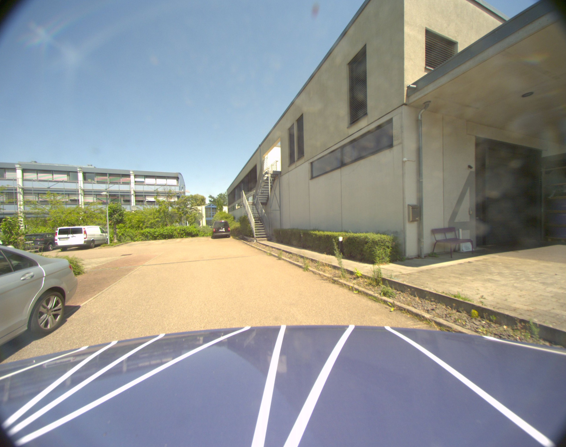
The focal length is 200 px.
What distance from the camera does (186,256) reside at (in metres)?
11.0

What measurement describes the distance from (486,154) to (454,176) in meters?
2.79

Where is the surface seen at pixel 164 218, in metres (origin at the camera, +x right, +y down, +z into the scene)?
(-13.86, -0.55, 23.72)

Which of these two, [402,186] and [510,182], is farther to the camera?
[510,182]

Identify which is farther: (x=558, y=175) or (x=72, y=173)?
(x=72, y=173)

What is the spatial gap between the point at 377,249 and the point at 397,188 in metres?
2.11

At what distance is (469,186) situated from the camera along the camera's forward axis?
7.16m

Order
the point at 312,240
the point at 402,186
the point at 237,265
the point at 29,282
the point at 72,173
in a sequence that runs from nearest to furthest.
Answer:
1. the point at 29,282
2. the point at 402,186
3. the point at 237,265
4. the point at 312,240
5. the point at 72,173

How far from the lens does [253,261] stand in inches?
352

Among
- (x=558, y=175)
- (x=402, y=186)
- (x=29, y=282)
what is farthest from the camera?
(x=558, y=175)

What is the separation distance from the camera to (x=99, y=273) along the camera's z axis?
7580mm

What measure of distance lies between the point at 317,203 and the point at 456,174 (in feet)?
18.6

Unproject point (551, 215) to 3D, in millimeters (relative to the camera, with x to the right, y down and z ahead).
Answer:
(11762, -367, 8810)

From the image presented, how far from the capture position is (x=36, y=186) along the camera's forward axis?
27.1 metres

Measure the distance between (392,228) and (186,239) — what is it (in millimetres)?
20781

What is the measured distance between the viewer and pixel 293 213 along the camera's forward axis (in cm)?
1364

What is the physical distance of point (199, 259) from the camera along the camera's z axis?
1001 cm

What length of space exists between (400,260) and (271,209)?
13.0m

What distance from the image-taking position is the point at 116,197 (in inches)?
1377

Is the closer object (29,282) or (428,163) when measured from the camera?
(29,282)

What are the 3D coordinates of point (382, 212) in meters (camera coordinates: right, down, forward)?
(3.38, -0.35, 6.84)

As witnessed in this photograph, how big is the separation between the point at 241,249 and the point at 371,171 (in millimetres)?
9169

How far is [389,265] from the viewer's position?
587cm
